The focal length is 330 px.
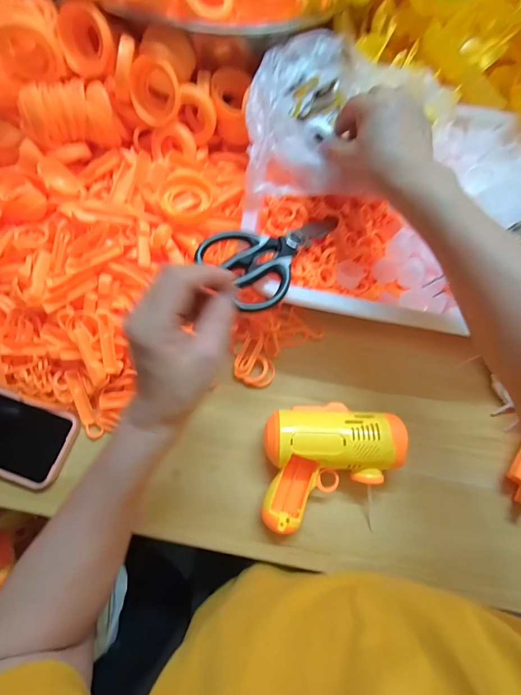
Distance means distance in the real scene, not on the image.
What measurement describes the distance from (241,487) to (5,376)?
29.1cm

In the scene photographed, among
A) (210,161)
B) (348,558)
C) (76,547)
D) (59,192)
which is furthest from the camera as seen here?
(210,161)

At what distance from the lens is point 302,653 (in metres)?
0.21

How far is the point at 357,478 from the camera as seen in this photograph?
338 millimetres

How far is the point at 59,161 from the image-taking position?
0.38m

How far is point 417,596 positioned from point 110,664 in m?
0.48

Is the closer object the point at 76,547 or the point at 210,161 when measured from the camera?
the point at 76,547

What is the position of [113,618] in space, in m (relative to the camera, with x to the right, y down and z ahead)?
(-0.175, 0.323, 0.393)

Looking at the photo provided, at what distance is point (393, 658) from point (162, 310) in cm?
25.6

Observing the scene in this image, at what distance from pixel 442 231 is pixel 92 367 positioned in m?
0.34

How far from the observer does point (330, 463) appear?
1.077 ft

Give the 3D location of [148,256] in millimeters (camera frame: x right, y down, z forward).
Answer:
(-124, -100, 363)

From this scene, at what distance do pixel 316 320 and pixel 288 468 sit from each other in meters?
0.18

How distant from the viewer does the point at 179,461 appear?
1.187 ft

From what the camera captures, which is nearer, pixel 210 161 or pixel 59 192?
pixel 59 192

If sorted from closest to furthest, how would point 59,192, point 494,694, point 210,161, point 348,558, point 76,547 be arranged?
point 494,694 < point 76,547 < point 348,558 < point 59,192 < point 210,161

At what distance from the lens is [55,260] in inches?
14.09

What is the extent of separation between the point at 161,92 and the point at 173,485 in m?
0.44

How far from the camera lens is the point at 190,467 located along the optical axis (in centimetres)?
36.3

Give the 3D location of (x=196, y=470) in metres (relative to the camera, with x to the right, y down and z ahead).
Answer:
(-0.071, 0.136, 0.364)

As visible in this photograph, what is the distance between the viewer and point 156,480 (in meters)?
0.35

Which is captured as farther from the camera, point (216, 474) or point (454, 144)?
point (454, 144)

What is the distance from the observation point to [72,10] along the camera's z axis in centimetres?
35.3
